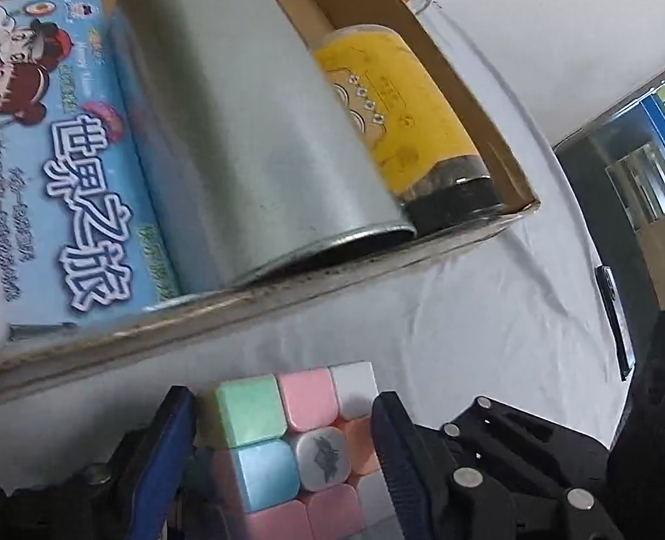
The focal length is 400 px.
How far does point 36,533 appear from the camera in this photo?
0.166 feet

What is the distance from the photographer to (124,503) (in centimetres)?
6.4

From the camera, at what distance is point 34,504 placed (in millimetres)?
57
